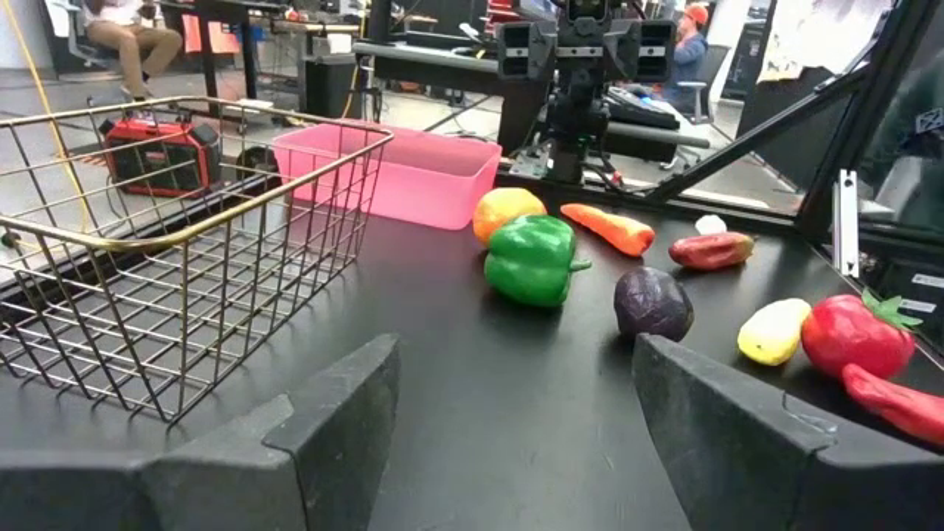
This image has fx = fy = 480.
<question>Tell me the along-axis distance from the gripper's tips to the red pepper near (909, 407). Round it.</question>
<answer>~17 cm</answer>
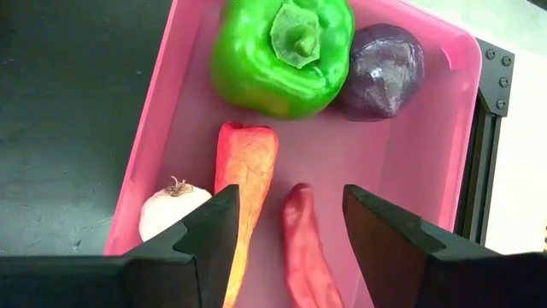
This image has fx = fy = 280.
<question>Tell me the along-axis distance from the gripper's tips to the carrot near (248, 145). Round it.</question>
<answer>~6 cm</answer>
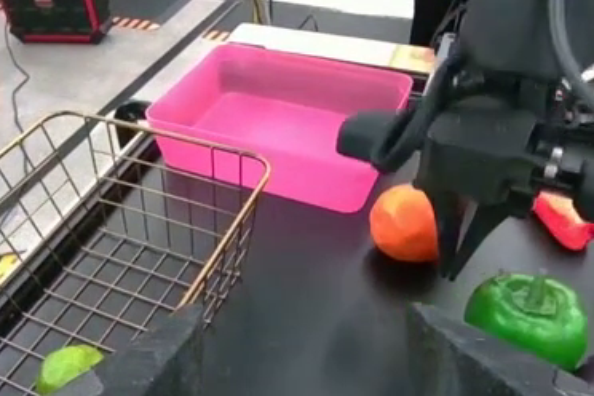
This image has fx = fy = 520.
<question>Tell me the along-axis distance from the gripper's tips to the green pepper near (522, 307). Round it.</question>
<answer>~21 cm</answer>
